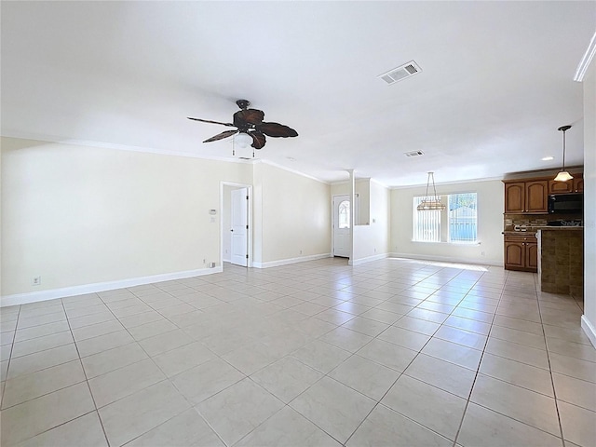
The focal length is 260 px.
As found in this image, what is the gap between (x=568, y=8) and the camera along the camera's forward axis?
176 centimetres

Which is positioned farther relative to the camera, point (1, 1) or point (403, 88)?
point (403, 88)

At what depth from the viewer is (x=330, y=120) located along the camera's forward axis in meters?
3.73

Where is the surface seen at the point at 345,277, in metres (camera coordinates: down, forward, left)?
(1.19, 5.64, -1.05)

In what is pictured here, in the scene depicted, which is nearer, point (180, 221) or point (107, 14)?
point (107, 14)

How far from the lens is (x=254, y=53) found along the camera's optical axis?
2.25m

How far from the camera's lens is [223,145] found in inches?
202

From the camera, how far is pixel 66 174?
4.23 meters

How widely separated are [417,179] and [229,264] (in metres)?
6.19

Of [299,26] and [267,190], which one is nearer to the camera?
[299,26]

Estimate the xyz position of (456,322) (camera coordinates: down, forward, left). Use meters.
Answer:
(1.19, 3.09, -1.91)

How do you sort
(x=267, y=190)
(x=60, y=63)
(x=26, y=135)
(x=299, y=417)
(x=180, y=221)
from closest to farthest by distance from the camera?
(x=299, y=417) < (x=60, y=63) < (x=26, y=135) < (x=180, y=221) < (x=267, y=190)

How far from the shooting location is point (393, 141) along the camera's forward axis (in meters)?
4.57

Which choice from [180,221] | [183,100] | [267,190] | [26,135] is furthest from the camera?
[267,190]

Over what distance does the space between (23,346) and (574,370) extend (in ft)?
16.3

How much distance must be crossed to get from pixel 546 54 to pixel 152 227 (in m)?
6.00

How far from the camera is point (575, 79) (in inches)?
102

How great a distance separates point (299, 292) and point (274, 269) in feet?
7.23

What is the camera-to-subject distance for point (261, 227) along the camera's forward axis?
6.68 metres

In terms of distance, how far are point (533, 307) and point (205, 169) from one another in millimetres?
6334

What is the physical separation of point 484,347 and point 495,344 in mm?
174

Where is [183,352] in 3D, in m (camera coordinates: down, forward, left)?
(1.21, 2.41, 1.07)

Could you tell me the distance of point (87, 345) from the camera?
2.56 meters
